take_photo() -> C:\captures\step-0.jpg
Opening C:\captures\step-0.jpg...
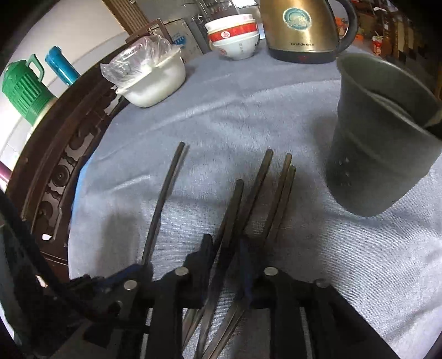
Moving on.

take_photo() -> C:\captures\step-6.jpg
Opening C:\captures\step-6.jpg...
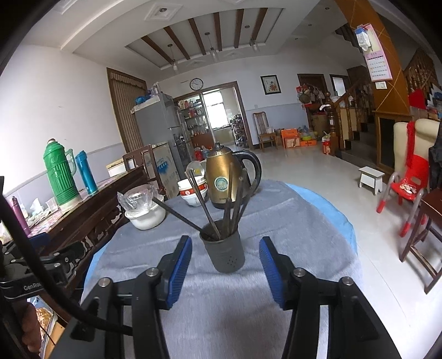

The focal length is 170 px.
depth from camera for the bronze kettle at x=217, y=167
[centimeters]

roughly 59.0 centimetres

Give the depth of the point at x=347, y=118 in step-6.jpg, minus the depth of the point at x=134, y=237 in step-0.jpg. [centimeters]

209.4 centimetres

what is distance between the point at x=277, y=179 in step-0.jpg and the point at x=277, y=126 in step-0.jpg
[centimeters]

roughly 7.1 centimetres

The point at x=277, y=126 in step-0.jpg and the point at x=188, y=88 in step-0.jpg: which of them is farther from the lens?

the point at x=188, y=88 in step-0.jpg

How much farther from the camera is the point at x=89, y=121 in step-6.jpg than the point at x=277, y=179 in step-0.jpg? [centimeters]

140.2 centimetres

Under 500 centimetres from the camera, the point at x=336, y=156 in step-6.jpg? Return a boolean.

true

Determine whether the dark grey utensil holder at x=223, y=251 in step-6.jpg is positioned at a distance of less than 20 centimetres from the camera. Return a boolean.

false

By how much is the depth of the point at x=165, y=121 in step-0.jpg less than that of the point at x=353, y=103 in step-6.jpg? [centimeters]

188.9 centimetres

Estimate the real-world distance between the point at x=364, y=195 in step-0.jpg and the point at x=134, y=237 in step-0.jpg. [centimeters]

roughly 22.5 centimetres

